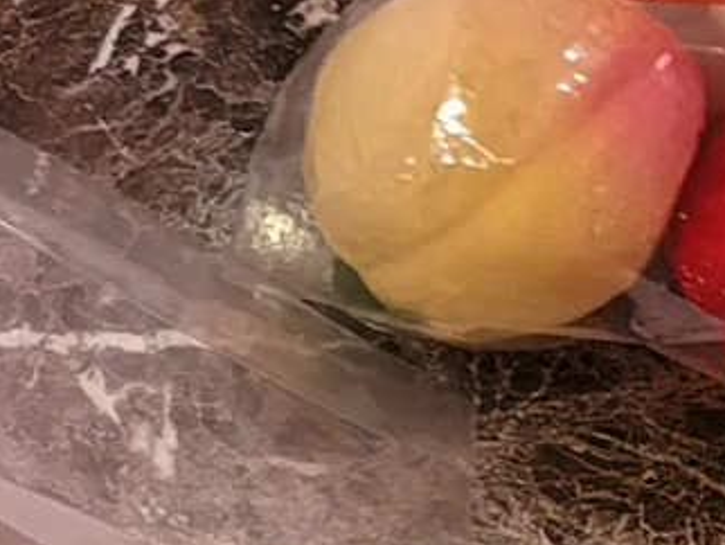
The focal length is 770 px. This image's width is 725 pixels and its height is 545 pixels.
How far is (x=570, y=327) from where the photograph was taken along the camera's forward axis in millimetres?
143

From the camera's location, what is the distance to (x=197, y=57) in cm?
23.0

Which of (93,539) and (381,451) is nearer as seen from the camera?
(381,451)

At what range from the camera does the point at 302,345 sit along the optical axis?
0.677 feet

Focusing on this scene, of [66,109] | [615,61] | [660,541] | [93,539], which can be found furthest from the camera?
[66,109]

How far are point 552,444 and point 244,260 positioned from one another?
0.097 m

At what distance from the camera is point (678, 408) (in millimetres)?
176

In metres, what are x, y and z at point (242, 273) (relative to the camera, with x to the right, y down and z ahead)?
(-0.034, 0.000, 0.214)

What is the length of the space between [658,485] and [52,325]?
0.183 metres

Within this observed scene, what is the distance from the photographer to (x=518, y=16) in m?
0.122

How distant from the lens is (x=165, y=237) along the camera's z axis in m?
0.224

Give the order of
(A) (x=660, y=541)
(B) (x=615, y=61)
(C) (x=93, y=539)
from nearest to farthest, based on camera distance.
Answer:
(B) (x=615, y=61), (A) (x=660, y=541), (C) (x=93, y=539)

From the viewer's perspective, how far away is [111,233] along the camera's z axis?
0.754 ft

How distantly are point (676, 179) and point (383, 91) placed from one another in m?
0.054

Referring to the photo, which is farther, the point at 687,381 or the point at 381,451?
the point at 381,451

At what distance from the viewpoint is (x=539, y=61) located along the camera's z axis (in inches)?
4.73

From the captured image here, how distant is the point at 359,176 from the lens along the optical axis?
136mm

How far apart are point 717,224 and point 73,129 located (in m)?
0.200

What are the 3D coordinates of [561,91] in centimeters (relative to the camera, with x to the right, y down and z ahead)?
(3.2, -2.9, 12.0)

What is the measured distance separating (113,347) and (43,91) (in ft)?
0.310

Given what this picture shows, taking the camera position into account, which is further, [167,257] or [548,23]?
[167,257]

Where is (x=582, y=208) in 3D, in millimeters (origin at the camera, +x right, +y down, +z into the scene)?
(36, -11, 124)

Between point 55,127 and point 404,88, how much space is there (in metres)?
0.161
